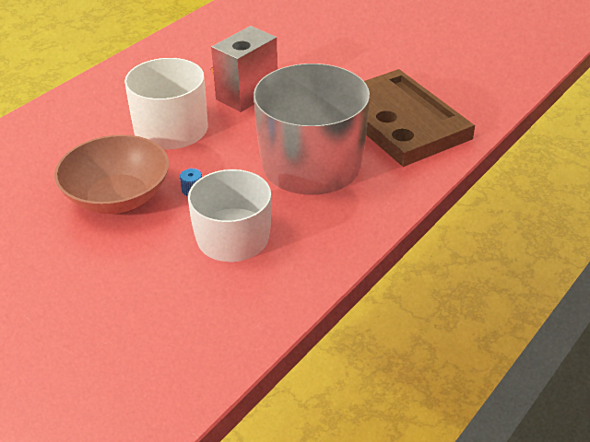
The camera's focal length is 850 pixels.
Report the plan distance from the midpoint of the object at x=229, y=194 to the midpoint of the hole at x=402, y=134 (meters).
Approx. 0.233 metres
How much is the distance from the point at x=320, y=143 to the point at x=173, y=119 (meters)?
Approx. 0.185 metres
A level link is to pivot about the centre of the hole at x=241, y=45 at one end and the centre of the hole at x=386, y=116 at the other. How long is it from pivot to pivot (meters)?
Approx. 0.181 metres
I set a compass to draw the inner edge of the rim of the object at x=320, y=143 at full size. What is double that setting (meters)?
Approx. 0.117 metres
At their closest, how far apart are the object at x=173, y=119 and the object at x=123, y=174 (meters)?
Approx. 0.030 metres
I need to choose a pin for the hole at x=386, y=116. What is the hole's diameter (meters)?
Approx. 0.024 metres
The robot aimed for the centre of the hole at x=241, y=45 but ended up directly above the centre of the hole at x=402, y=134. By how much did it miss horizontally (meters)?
Approx. 0.211 metres
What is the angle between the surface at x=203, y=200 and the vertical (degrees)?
Approx. 3°
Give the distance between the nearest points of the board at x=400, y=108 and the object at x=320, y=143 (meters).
Approx. 0.026 metres
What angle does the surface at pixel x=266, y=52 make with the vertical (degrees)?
Approx. 0°
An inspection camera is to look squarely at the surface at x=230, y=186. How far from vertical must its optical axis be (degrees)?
Approx. 88°
